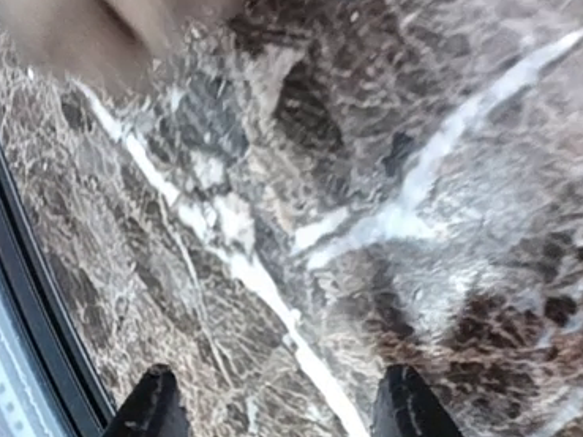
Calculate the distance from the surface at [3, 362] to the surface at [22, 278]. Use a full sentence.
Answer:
The surface at [3, 362] and the surface at [22, 278] sit about 6.3 cm from each other.
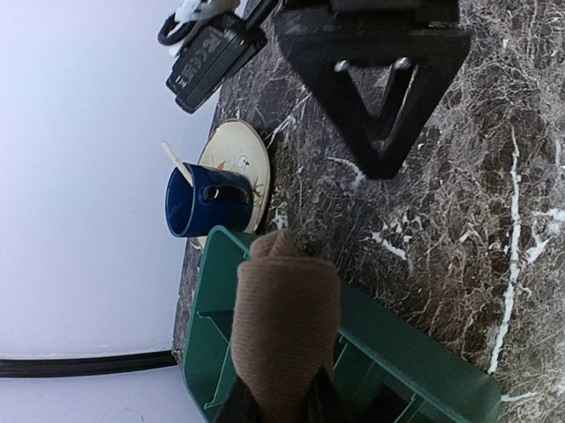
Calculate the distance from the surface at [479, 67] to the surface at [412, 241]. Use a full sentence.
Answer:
The surface at [479, 67] and the surface at [412, 241] sit about 15.1 cm from each other.
